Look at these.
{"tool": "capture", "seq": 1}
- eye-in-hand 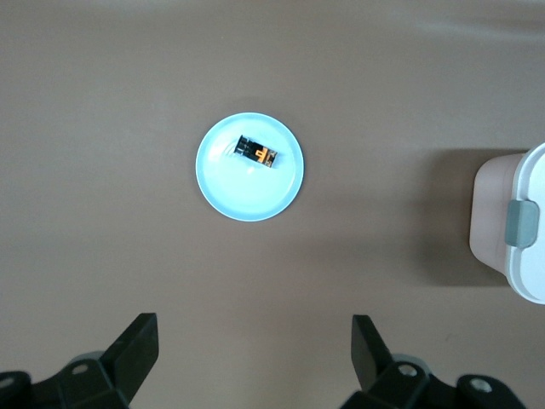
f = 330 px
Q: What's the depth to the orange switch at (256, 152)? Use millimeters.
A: about 544 mm
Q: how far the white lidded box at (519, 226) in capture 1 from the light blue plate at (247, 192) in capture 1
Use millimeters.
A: about 411 mm
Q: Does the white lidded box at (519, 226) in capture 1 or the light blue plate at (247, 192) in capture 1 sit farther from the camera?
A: the light blue plate
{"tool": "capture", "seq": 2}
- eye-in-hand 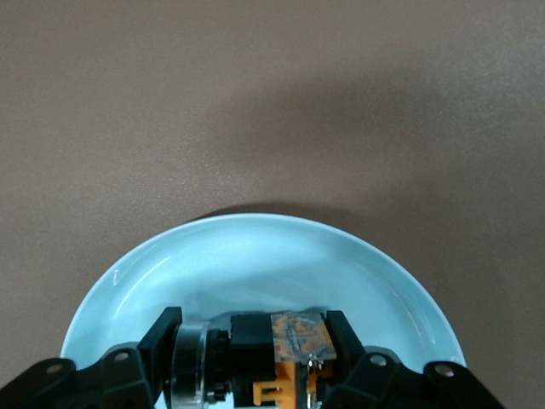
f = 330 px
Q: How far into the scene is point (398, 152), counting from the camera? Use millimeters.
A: about 143 mm
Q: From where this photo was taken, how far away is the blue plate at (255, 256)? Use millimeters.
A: about 144 mm
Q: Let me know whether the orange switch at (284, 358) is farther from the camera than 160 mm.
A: no
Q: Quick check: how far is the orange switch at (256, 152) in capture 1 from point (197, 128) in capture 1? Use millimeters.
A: about 120 mm
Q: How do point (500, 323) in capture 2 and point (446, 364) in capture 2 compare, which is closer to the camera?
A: point (446, 364) in capture 2
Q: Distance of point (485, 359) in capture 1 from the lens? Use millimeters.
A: about 645 mm
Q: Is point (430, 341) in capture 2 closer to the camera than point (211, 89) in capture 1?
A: yes
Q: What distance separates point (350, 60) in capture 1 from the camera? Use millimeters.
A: about 568 mm
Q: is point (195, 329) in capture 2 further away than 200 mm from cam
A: no
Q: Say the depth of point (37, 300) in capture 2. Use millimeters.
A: about 164 mm
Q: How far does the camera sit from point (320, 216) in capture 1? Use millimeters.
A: about 599 mm
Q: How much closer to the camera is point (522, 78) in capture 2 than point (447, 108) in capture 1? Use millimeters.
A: 447 mm
